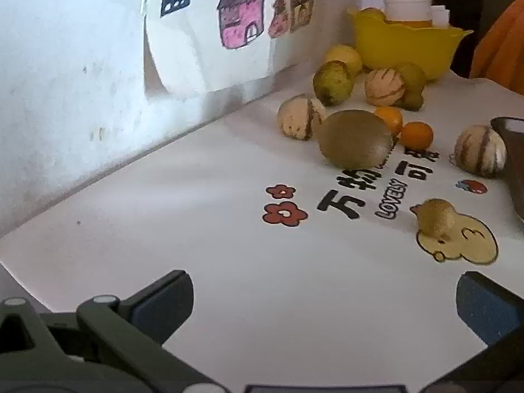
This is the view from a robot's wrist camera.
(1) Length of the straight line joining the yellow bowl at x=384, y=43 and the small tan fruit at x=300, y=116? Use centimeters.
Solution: About 30.2 centimeters
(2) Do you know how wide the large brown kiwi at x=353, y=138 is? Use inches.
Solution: About 2.5 inches
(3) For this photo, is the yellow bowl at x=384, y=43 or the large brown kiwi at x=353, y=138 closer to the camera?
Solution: The large brown kiwi
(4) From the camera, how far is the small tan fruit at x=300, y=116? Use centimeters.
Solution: About 38.7 centimeters
